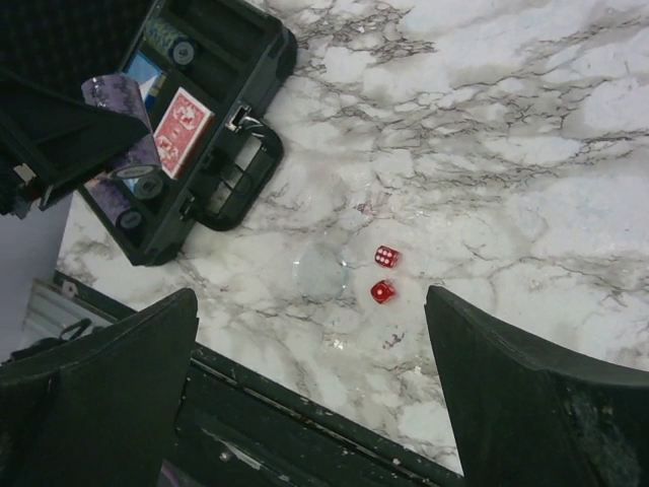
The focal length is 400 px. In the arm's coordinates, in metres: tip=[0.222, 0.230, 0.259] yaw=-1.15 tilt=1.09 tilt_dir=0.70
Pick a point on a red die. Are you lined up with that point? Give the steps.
Red die: at (383, 291)
Spot straight below the gripper: (449, 303)
Gap right in the image ≈ -0.057 m
Gap up in the image ≈ 0.012 m
Image right, in the arm's axes = (cos(yaw), sin(yaw)) = (cos(-1.15), sin(-1.15)) = (0.408, -0.913)
Image up, in the arm's axes = (-sin(yaw), cos(yaw)) = (0.913, 0.408)
Move = gap right × image right + gap up × image up = -0.057 × (0.408, -0.913) + 0.012 × (0.913, 0.408) = (-0.012, 0.057) m
Target = tip + move = (0.222, 0.230) + (-0.012, 0.057) = (0.210, 0.287) m
Distance to move = √((-0.012)² + 0.057²) = 0.058 m
Lined up (within 0.02 m)? 0.058 ≥ 0.02, so no
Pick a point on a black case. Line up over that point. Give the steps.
Black case: at (239, 70)
Spot straight below the gripper: (449, 303)
Gap right in the image ≈ -0.195 m
Gap up in the image ≈ 0.257 m
Image right, in the arm's axes = (cos(yaw), sin(yaw)) = (cos(-1.15), sin(-1.15)) = (0.408, -0.913)
Image up, in the arm's axes = (-sin(yaw), cos(yaw)) = (0.913, 0.408)
Move = gap right × image right + gap up × image up = -0.195 × (0.408, -0.913) + 0.257 × (0.913, 0.408) = (0.155, 0.283) m
Target = tip + move = (0.222, 0.230) + (0.155, 0.283) = (0.377, 0.513) m
Distance to move = √(0.155² + 0.283²) = 0.323 m
Lined up before moving (within 0.02 m)? 0.323 ≥ 0.02, so no
